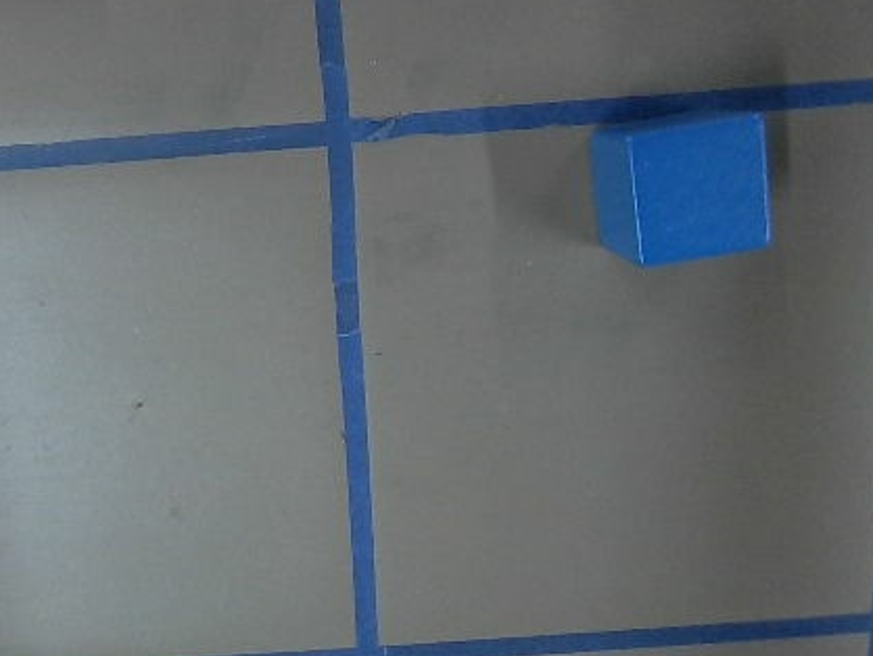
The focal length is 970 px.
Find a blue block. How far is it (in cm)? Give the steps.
Pixel: (681, 180)
Endpoints: (595, 198), (767, 179)
Apparent span = √((767 - 595)² + (198 - 179)²) = 173 px
Physical span ≈ 6.3 cm
Depth = focal length × physical span / apparent span = 970 × 6.3 / 173 = 35.3 cm
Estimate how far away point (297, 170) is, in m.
0.395
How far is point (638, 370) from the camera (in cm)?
41.5
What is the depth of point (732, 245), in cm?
35.1
